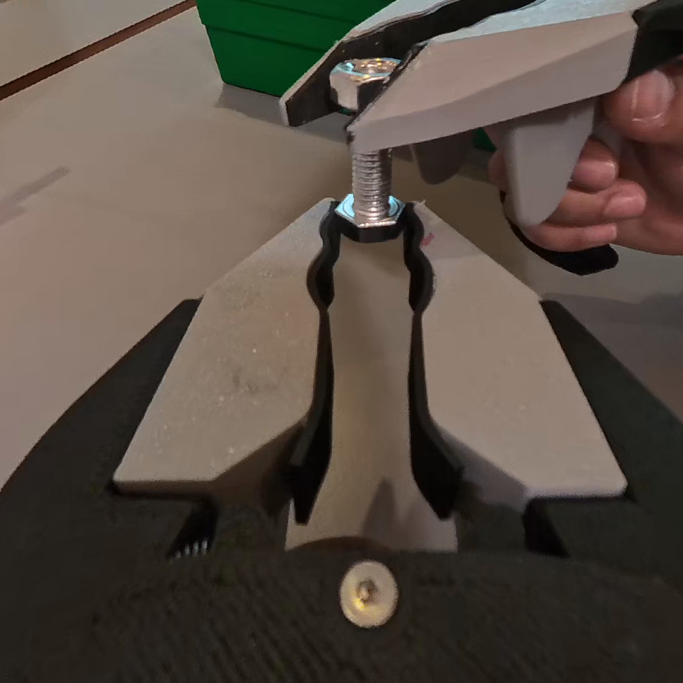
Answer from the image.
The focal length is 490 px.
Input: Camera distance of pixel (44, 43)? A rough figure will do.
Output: 44 centimetres.
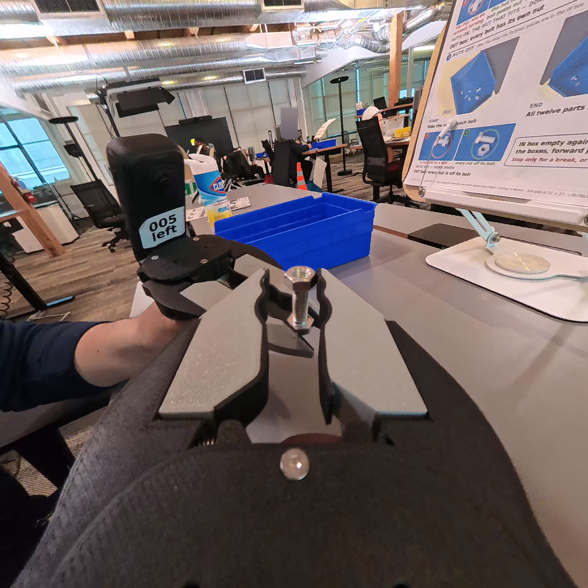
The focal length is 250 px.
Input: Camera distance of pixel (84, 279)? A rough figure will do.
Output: 301 centimetres.
